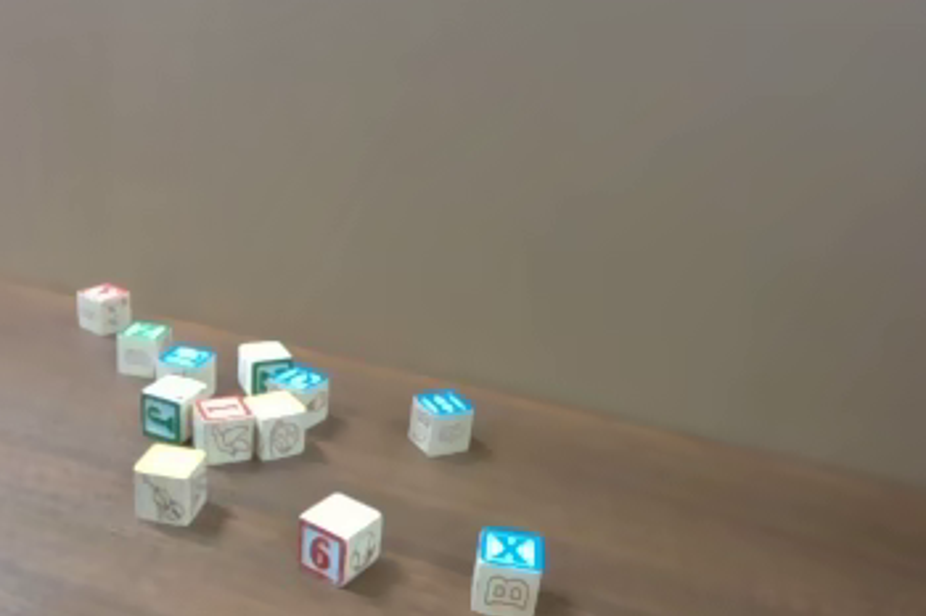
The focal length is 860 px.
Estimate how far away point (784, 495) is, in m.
0.543
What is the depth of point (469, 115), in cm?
58.6
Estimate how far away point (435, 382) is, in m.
0.652
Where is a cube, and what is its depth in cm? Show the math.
Pixel: (339, 522)
Edge pixels: (341, 495), (341, 585)
Apparent size = 585 − 495 = 90 px
True size ≈ 4.4 cm
Depth = focal length × true size / apparent size = 860 × 4.4 / 90 = 42.0 cm
